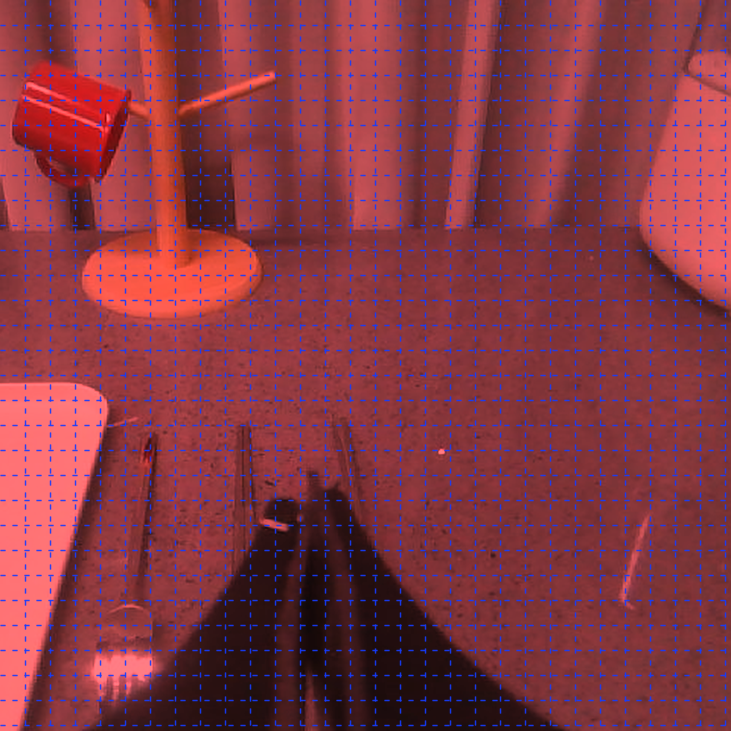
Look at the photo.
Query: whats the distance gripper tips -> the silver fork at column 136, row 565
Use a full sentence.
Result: The distance separating the silver fork at column 136, row 565 from the fingertips is 28.1 cm.
